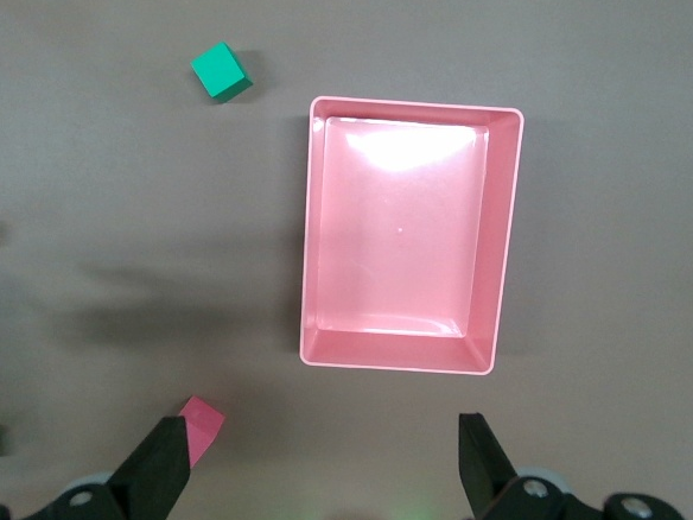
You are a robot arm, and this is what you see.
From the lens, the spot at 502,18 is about 0.575 m away.
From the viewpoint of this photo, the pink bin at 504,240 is 0.543 m away.
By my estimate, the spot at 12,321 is 0.683 m from the camera.
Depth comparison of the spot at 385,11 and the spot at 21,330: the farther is the spot at 21,330.
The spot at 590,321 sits 0.656 m from the camera.
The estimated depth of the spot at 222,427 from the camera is 0.711 m.
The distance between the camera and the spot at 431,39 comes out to 0.583 m.
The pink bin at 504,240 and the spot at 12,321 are 0.707 m apart.
